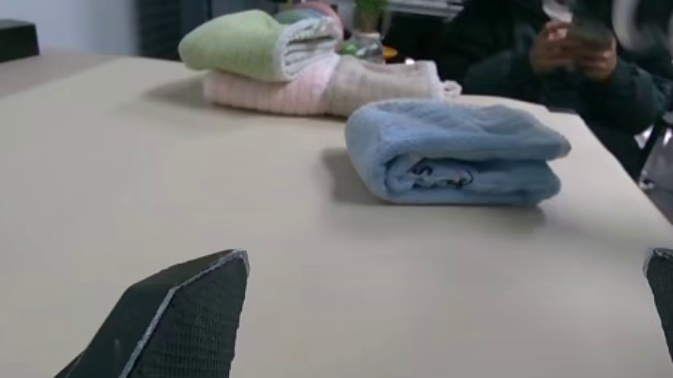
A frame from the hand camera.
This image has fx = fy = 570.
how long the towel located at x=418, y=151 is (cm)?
roughly 16.0 centimeters
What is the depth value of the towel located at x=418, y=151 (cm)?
roughly 39.7 centimeters
